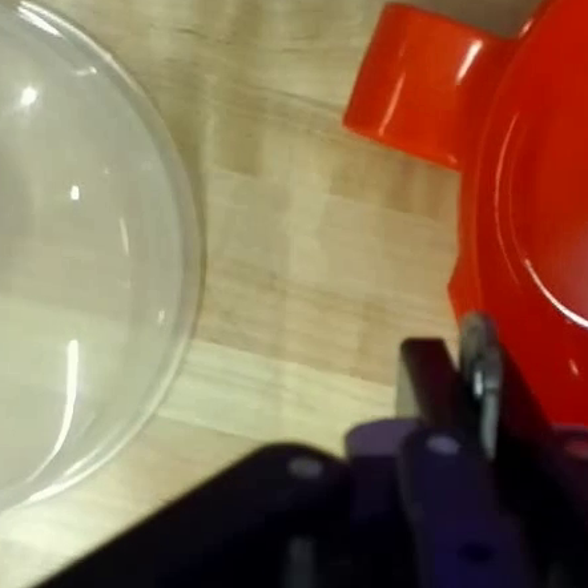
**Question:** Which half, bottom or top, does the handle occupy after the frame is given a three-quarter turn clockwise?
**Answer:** top

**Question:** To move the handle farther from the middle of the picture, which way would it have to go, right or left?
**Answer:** right

